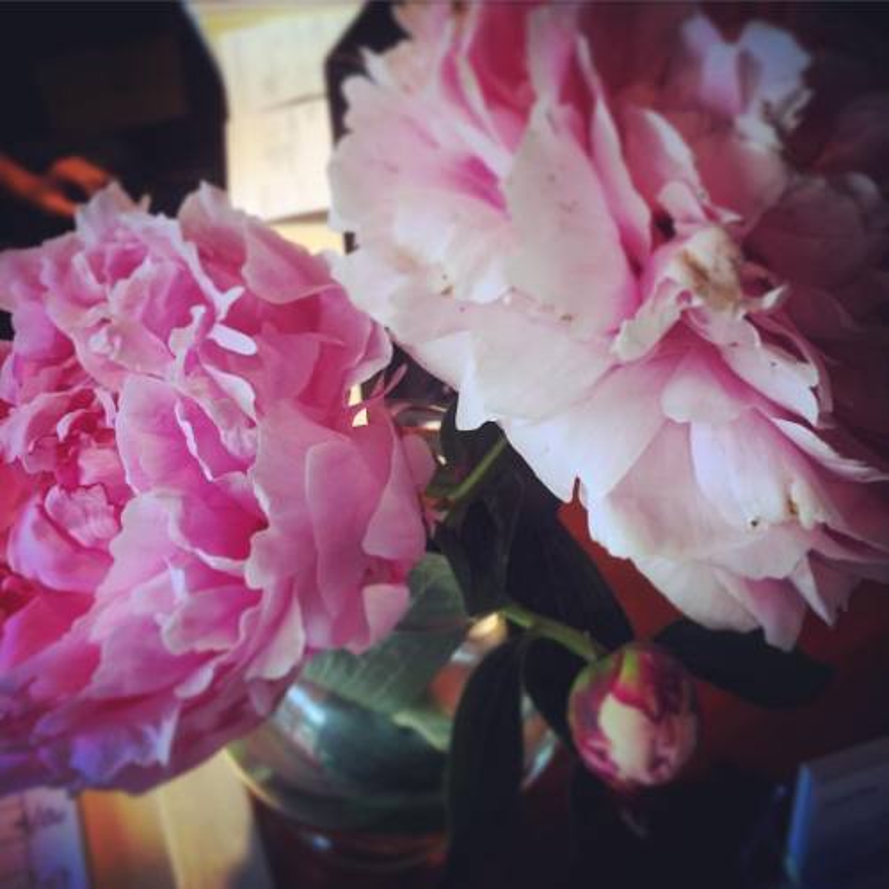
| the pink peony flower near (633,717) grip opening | 3.4 cm |
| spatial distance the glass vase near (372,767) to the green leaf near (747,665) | 14.9 cm |
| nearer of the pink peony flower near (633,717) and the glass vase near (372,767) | the pink peony flower |
